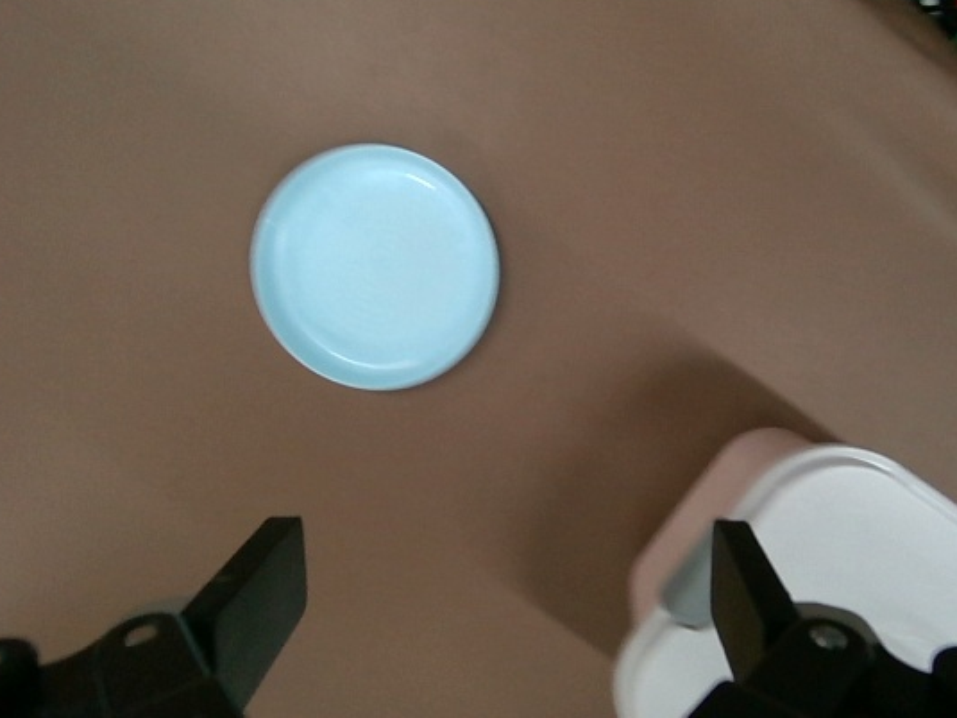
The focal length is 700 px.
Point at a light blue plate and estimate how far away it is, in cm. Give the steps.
Location: (372, 244)
Endpoints: (251, 267), (498, 267)
Size in the image = 498 - 251 = 247 px
Real size: about 19.0 cm
Distance = focal length * real size / size in the image = 700 * 19.0 / 247 = 53.8 cm
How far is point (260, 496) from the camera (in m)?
0.563
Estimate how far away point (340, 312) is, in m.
0.543
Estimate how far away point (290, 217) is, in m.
0.531
